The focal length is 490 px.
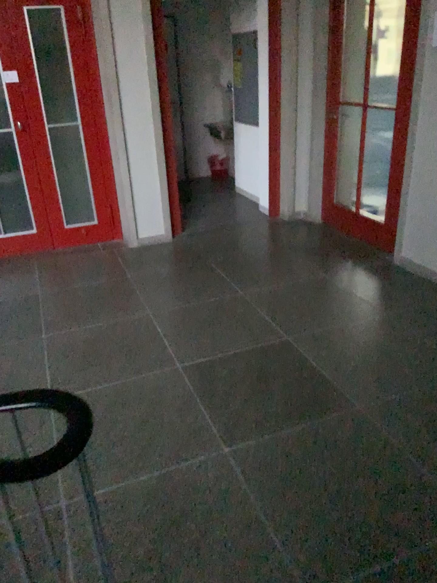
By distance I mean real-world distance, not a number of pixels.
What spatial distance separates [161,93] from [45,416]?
9.75 feet

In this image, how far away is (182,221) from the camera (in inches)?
194

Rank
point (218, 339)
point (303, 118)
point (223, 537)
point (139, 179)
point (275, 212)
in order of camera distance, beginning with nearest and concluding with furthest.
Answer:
point (223, 537), point (218, 339), point (139, 179), point (303, 118), point (275, 212)

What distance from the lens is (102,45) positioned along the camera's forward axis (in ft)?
12.7

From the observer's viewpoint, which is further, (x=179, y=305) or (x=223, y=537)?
(x=179, y=305)

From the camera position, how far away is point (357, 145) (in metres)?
4.16

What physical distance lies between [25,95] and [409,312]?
3.34 metres

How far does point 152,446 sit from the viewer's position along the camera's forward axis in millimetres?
2113

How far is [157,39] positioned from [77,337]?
2594mm

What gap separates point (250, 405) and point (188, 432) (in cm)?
33

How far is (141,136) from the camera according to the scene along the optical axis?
4133 mm

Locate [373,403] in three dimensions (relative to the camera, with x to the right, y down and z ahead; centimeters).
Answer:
(73, 55, 229)

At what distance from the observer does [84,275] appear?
3.85m

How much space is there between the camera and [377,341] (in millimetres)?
2775

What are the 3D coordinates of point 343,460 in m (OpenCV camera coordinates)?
(0.51, 0.71, 1.98)

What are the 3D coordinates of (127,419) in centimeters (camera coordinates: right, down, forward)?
(-42, 63, 228)

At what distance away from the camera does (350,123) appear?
4.20 m

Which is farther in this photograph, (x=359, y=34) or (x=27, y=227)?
(x=27, y=227)

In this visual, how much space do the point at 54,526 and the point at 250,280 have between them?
225 cm

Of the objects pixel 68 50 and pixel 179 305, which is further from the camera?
pixel 68 50

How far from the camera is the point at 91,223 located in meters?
4.53

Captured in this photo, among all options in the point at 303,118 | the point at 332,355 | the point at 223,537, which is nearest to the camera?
the point at 223,537

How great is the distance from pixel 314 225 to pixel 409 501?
3.25 metres
